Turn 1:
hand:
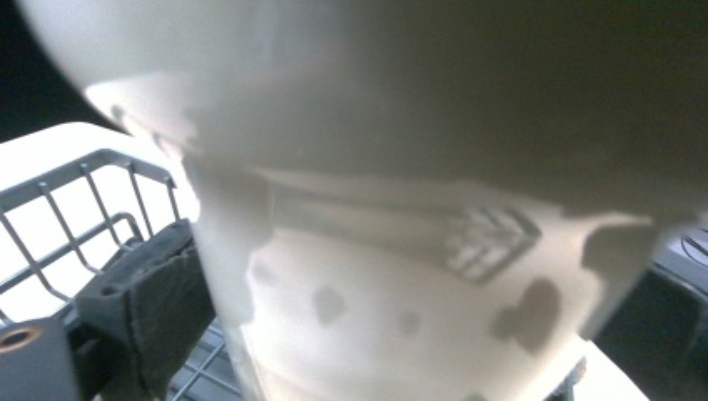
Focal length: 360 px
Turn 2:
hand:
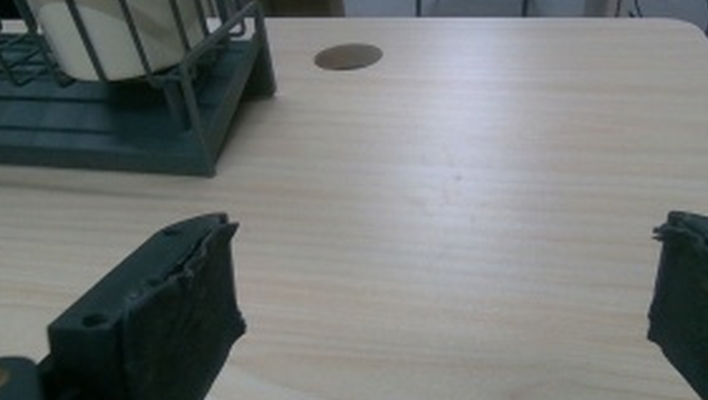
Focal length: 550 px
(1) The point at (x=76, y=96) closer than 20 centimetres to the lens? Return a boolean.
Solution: false
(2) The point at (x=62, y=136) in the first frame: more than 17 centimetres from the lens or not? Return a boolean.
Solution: true
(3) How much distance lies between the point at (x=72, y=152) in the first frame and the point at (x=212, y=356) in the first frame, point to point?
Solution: about 32.8 centimetres
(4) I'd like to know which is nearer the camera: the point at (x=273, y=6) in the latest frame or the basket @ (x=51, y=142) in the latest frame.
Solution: the basket @ (x=51, y=142) in the latest frame
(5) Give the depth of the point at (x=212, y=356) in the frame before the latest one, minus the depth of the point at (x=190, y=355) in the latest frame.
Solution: 10.6 centimetres
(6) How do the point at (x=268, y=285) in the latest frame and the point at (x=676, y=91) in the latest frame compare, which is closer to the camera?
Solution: the point at (x=268, y=285) in the latest frame
